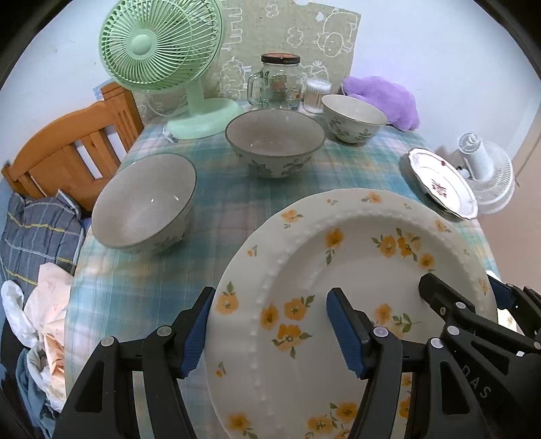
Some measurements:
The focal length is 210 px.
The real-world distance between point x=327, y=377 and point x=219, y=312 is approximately 77 mm.
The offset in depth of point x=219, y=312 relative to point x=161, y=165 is -112 mm.
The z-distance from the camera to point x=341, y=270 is 132 mm.
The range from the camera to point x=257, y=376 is 80 mm.
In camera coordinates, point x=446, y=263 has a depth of 115 mm.
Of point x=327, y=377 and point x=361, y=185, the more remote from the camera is point x=361, y=185.
